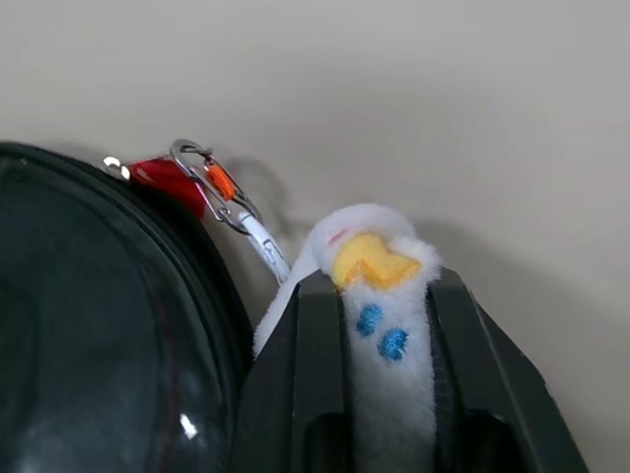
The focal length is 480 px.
the small white-yellow plush charm at (368, 260) z distance from camera: 81 millimetres.
front-most of the metal clip at (215, 183), the spot at pixel (350, 214): The spot at pixel (350, 214).
the spot at pixel (53, 203) compared to the spot at pixel (360, 446), nearer: The spot at pixel (360, 446).
the spot at pixel (78, 318) depth from viewpoint: 130 millimetres.
the spot at pixel (111, 263) distance to camera: 130 millimetres.
viewer distance to the spot at pixel (42, 287): 136 millimetres.
